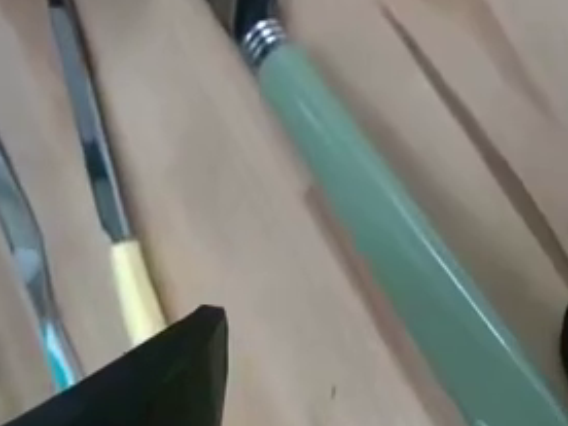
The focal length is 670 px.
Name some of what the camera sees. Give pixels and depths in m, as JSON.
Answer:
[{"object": "green handle", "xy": [398, 274], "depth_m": 0.108}]

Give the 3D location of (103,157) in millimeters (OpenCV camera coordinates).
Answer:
(-47, -15, 183)

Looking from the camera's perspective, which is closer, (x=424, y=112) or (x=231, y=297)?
(x=424, y=112)

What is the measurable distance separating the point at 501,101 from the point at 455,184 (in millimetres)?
14

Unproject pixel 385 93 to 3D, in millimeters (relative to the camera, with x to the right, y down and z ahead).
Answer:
(16, -19, 105)

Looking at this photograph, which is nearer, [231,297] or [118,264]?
[231,297]

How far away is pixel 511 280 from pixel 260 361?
0.069 m

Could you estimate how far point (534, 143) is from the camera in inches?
3.45

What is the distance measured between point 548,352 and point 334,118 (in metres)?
0.051

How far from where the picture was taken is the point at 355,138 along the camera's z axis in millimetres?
111

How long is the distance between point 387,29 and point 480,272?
0.130 ft

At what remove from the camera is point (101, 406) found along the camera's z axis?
7.2 cm

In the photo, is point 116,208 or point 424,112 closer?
point 424,112

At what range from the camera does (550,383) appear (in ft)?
0.308

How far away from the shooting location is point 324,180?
116 millimetres

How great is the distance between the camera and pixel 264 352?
14.6 cm

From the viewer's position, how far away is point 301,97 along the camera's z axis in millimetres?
116

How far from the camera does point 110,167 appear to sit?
182 millimetres
